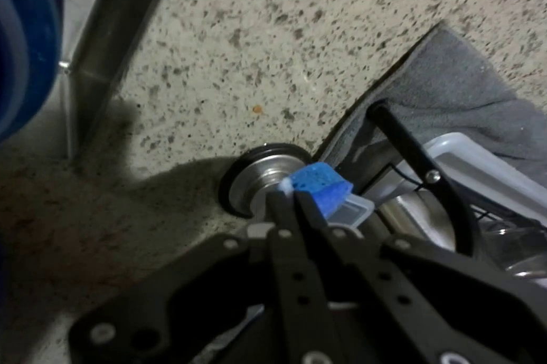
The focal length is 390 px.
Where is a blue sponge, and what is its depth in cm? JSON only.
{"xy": [316, 180], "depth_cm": 17.2}
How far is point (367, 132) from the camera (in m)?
0.310
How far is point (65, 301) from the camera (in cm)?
34.0
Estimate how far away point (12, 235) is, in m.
0.293
